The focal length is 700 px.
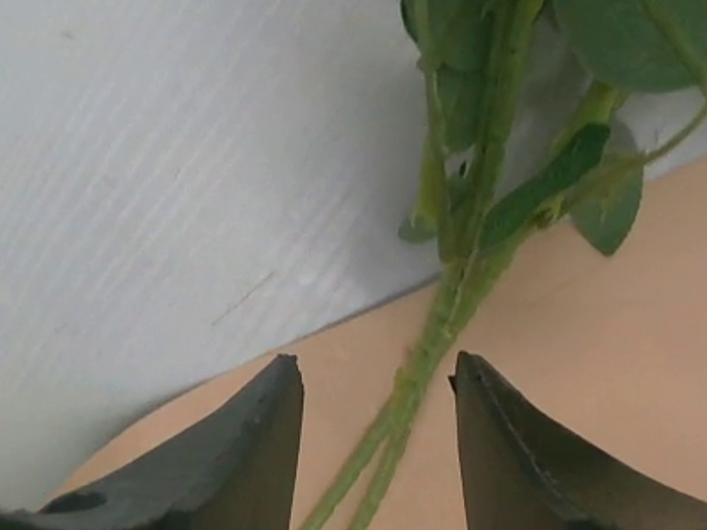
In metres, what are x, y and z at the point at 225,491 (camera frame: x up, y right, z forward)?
(-0.026, -0.015, 0.079)

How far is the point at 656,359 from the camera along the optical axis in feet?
0.559

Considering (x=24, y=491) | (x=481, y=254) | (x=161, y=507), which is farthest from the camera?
(x=24, y=491)

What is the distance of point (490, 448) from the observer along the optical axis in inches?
3.86

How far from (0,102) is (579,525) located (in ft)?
0.625

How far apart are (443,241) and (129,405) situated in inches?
4.56

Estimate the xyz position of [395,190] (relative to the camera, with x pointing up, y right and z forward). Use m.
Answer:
(0.019, 0.011, 0.176)

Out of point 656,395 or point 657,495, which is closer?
point 657,495

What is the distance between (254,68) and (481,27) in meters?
0.062

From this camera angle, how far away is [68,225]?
0.204 meters

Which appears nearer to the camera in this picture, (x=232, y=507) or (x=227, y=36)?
(x=232, y=507)

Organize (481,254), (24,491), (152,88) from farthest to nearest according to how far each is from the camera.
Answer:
(24,491) > (152,88) > (481,254)

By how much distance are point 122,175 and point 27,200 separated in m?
0.032

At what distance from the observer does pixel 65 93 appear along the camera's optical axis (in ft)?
0.625

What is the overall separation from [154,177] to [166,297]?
3.5 centimetres

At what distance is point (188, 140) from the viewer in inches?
7.37

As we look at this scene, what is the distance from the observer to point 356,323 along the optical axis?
184mm

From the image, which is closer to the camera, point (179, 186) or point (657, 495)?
point (657, 495)

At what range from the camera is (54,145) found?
196 mm

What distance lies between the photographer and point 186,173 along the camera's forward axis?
191 mm

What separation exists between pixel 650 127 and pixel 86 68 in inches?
5.61

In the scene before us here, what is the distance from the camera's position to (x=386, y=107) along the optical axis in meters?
0.170

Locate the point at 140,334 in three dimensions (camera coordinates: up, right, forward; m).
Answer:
(-0.021, -0.064, 0.210)
